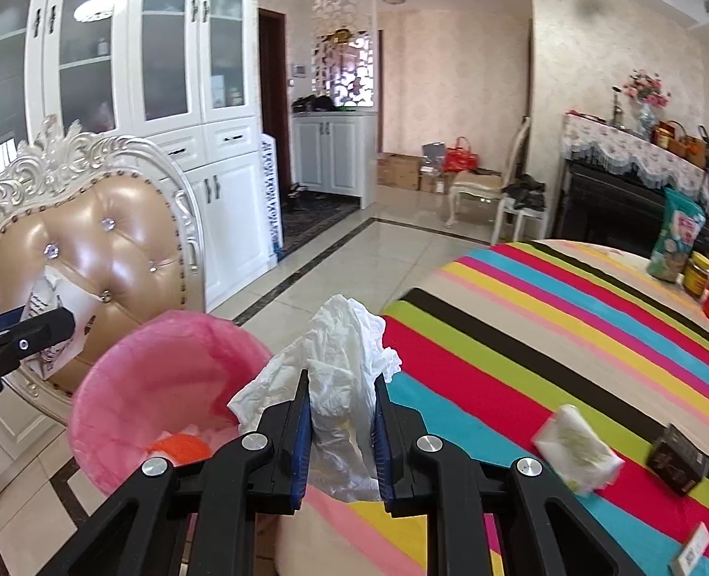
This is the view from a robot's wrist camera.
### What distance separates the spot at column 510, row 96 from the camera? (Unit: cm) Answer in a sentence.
The camera sees the spot at column 510, row 96 at a depth of 304.4 cm.

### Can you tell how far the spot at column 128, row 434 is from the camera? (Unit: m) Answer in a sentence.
In this image, the depth of the spot at column 128, row 434 is roughly 0.315 m.

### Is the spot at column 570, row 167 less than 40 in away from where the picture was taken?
No

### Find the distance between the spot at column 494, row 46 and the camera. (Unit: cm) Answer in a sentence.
The z-distance from the camera to the spot at column 494, row 46 is 279.5 cm.

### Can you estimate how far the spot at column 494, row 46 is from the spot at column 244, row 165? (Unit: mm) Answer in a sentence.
The spot at column 494, row 46 lies at a distance from the spot at column 244, row 165 of about 3346 mm.

